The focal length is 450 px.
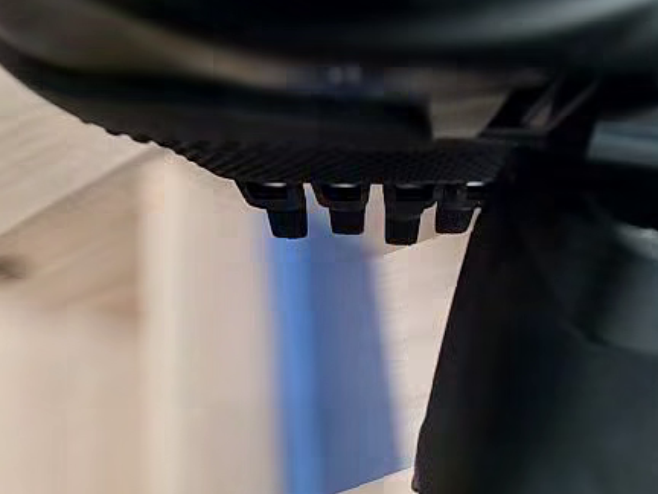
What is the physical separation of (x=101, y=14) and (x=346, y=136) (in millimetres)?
26

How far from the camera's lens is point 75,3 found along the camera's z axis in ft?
0.160

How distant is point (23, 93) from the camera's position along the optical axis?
13.45 inches

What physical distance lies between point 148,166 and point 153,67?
0.364 meters

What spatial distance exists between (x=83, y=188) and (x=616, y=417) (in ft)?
1.429

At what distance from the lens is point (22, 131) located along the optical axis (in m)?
0.366

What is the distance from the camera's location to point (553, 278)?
4.6 centimetres

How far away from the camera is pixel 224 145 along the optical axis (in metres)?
0.071

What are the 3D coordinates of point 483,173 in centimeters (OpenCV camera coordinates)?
(2.3, -1.1, 6.8)

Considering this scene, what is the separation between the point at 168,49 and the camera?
50 millimetres

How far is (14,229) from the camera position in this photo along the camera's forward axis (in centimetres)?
45.0

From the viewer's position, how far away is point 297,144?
0.208 ft

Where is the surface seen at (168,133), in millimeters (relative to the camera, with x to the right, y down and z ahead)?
(-20, -14, 64)

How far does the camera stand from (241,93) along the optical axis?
0.176 ft

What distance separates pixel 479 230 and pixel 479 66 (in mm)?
21

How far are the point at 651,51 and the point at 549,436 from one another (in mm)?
41

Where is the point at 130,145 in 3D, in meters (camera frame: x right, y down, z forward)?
(-0.146, -0.074, 0.375)

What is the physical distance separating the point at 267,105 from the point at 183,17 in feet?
0.037
